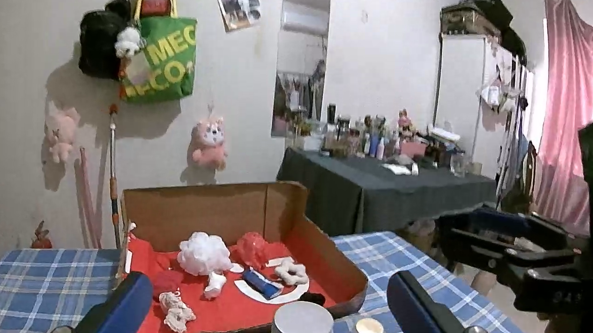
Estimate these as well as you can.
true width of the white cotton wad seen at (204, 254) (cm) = 8.7
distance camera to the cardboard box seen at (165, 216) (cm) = 52.0
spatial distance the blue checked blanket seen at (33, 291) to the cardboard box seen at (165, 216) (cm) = 30.2
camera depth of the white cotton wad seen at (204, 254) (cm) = 45.5
